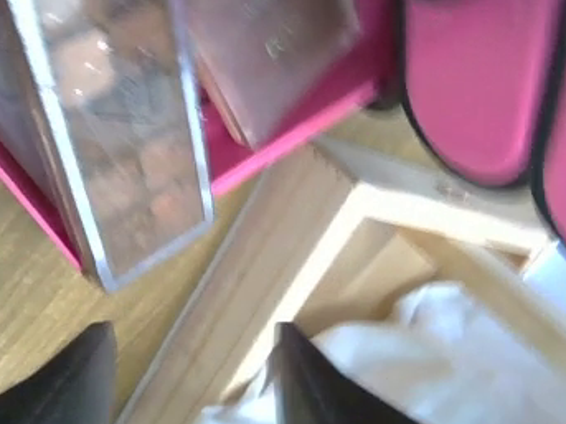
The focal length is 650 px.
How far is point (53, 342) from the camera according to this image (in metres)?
0.30

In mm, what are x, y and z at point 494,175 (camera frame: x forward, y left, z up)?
(219, -68, 11)

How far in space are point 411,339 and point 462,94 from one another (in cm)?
21.9

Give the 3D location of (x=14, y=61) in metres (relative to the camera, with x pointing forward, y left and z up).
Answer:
(0.166, 0.070, 0.039)

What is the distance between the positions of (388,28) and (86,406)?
20.1 cm

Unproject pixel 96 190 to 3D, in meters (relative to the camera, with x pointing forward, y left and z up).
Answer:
(0.196, 0.057, 0.007)

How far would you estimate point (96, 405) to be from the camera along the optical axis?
4.44 inches

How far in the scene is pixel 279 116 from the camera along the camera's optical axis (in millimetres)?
252

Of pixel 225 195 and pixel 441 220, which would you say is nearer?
pixel 225 195

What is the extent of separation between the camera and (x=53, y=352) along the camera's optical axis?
30.6 centimetres

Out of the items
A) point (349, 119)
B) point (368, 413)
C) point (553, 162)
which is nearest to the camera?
point (368, 413)

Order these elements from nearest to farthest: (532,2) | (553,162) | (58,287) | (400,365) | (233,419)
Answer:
(532,2) → (553,162) → (58,287) → (233,419) → (400,365)

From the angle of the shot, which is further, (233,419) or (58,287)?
(233,419)

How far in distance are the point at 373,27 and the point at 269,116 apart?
56 millimetres

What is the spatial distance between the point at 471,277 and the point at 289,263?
0.338ft

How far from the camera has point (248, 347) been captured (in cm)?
31.3

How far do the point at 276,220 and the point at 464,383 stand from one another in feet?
0.47

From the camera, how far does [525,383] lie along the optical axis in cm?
35.8

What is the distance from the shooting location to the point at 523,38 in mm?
176

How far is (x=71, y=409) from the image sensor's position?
0.10 m

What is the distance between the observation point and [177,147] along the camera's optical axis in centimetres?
21.4

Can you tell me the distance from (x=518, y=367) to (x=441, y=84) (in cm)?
22.1

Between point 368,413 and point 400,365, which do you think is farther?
point 400,365
